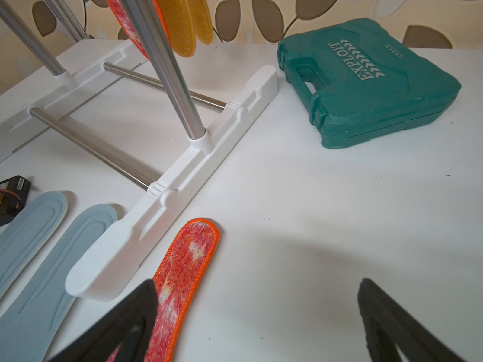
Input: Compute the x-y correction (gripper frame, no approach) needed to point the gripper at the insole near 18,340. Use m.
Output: left 0.247, then down 0.147
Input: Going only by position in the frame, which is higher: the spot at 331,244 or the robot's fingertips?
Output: the spot at 331,244
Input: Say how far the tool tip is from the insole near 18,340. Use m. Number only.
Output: 0.293
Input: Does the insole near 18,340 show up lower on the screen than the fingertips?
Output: yes
